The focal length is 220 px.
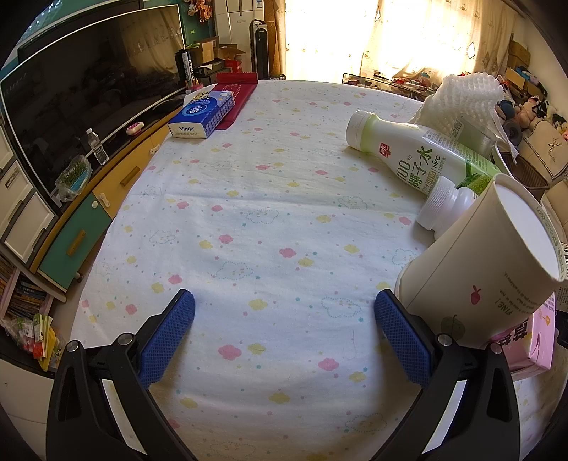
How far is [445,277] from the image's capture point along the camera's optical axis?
0.070 m

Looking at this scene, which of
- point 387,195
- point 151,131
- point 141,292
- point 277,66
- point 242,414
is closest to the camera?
point 242,414

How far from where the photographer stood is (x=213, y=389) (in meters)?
0.082

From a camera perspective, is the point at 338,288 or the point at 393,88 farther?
the point at 393,88

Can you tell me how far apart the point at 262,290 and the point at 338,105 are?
25.2 centimetres

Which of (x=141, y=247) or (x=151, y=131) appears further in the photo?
(x=151, y=131)

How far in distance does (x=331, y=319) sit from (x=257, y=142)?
170mm

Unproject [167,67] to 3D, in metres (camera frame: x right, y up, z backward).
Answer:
(-0.895, 1.306, -1.159)

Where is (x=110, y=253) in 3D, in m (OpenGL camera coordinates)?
(-0.129, -0.015, -0.128)

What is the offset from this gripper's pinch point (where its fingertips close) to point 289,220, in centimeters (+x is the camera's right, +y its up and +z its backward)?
(0.6, 4.3, -1.0)

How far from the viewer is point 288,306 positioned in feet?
0.355

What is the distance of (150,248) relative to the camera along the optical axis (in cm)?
13.0

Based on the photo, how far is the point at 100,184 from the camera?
831 millimetres

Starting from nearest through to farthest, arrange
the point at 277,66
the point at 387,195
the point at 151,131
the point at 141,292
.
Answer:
the point at 141,292
the point at 387,195
the point at 151,131
the point at 277,66

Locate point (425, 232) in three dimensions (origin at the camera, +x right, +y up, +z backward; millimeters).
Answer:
(104, 1, -133)

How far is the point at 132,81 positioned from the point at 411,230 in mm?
1744

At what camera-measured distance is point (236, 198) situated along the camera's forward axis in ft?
0.506

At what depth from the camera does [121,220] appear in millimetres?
146

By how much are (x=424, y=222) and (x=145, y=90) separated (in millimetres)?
1793

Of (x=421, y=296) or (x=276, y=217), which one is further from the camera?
(x=276, y=217)

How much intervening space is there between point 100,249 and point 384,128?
24.9cm

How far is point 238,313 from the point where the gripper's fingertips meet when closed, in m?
0.034

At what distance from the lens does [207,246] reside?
0.130 m

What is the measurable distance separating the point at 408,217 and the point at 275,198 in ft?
0.327

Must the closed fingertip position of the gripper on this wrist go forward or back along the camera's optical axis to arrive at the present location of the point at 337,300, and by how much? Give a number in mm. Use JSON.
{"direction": "back", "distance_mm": 21}

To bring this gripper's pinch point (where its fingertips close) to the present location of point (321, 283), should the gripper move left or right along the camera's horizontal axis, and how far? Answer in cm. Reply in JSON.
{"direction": "right", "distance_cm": 2.2}

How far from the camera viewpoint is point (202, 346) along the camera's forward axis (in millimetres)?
95
